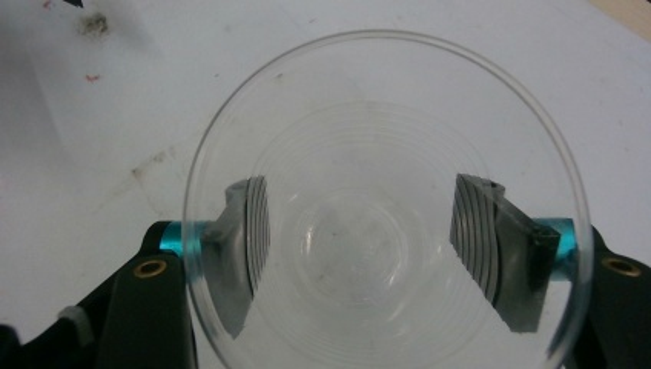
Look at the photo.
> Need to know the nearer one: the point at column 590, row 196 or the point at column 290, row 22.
The point at column 590, row 196.
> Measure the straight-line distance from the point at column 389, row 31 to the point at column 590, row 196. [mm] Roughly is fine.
176 millimeters.
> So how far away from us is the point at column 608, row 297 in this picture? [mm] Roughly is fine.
64 millimeters.
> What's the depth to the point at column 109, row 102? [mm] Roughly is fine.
238 millimeters.
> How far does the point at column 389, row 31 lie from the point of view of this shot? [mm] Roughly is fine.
254 millimeters.
